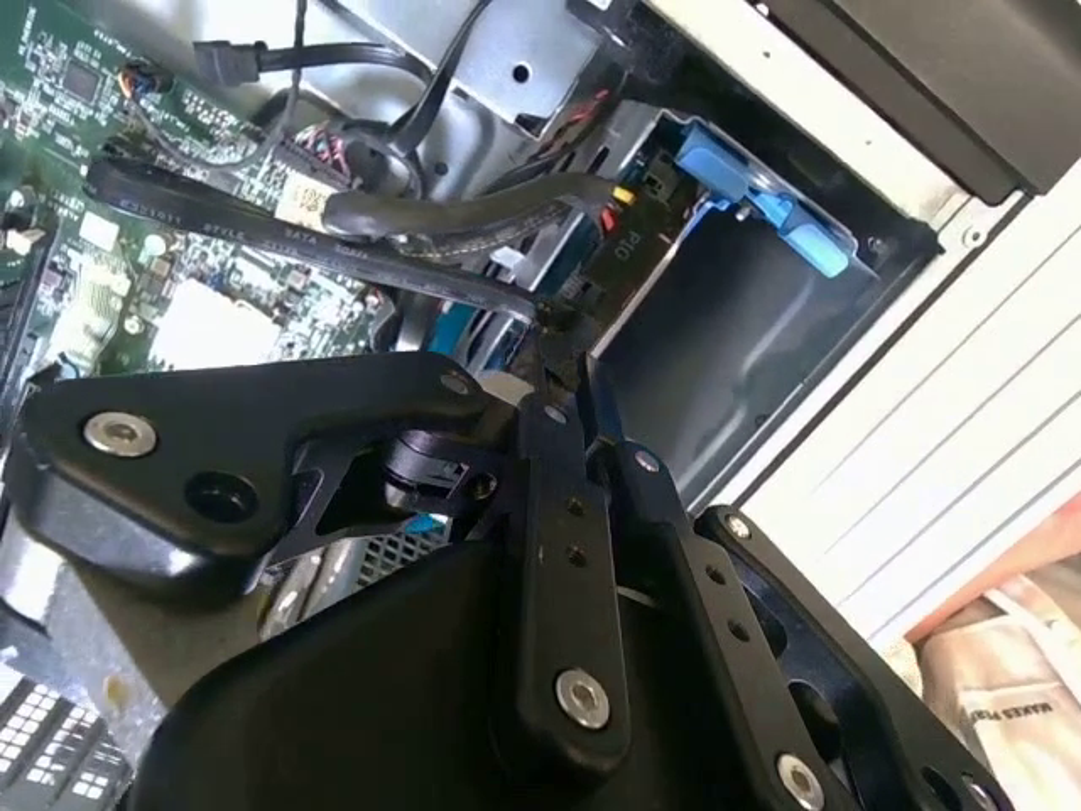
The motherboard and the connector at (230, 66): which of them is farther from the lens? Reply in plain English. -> Looks like the motherboard.
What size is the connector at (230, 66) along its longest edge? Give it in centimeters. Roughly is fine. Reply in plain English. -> About 2 cm, I think.
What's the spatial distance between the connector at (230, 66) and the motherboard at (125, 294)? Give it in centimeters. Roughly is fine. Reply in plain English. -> They're about 12 cm apart.
